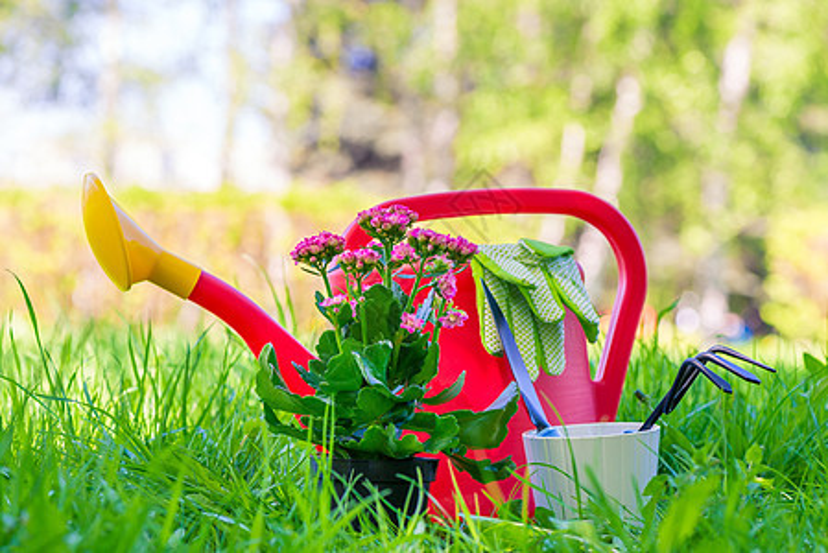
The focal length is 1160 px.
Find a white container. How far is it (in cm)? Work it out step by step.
Pixel: (596, 456)
Opposite edges: (530, 472), (657, 458)
Apparent span = √((657 − 530)² + (472 − 458)²) = 128 px
Actual span ≈ 11.6 cm
Distance = focal length × actual span ÷ apparent span = 1160 × 11.6 ÷ 128 = 105.1 cm
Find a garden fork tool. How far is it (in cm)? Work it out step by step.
Pixel: (705, 371)
Opposite edges: (638, 428), (747, 356)
Apparent span = √((747 − 638)² + (428 − 356)²) = 131 px
Actual span ≈ 11.8 cm
Distance = focal length × actual span ÷ apparent span = 1160 × 11.8 ÷ 131 = 104.5 cm
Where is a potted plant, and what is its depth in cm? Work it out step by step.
Pixel: (386, 362)
Opposite edges: (371, 211), (397, 505)
Apparent span = √((397 − 371)² + (505 − 211)²) = 295 px
Actual span ≈ 26.0 cm
Distance = focal length × actual span ÷ apparent span = 1160 × 26.0 ÷ 295 = 102.2 cm
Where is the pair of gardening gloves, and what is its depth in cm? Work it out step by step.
Pixel: (532, 299)
Opposite edges: (506, 244), (563, 369)
Apparent span = √((563 − 506)² + (369 − 244)²) = 137 px
Actual span ≈ 13.8 cm
Distance = focal length × actual span ÷ apparent span = 1160 × 13.8 ÷ 137 = 116.8 cm
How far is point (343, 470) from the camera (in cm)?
102.2
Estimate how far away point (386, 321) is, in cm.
102.1
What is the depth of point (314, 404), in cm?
100.2
